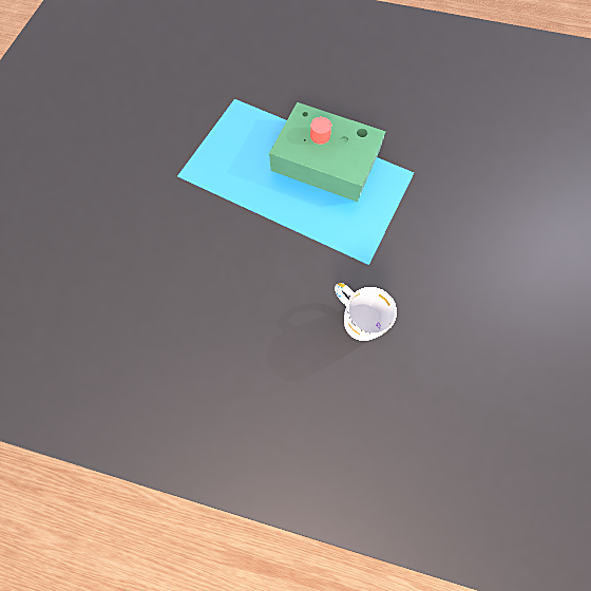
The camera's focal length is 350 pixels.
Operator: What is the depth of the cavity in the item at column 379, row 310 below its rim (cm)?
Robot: 6.7cm.
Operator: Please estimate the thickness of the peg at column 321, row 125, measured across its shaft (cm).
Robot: 3.7cm.
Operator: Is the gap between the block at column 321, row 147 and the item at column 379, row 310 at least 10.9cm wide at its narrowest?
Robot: Yes.
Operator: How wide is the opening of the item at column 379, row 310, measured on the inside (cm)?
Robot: 6.7cm.
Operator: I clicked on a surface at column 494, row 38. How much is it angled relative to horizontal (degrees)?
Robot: 0°.
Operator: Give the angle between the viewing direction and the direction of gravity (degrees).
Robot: 18°.
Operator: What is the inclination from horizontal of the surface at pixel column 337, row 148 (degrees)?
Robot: 1°.
